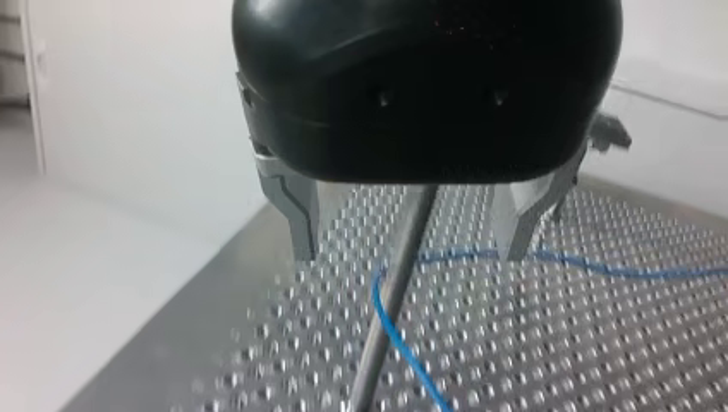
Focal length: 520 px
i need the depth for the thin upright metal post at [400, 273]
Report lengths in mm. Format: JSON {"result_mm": 230}
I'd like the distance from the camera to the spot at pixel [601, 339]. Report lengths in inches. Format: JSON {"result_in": 15.2}
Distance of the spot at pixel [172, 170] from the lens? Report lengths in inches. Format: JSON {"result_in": 55.4}
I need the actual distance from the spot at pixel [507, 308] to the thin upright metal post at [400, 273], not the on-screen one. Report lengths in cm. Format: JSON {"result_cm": 19.5}
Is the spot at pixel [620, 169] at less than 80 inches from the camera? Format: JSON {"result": true}
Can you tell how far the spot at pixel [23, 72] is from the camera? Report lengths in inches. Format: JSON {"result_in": 64.2}
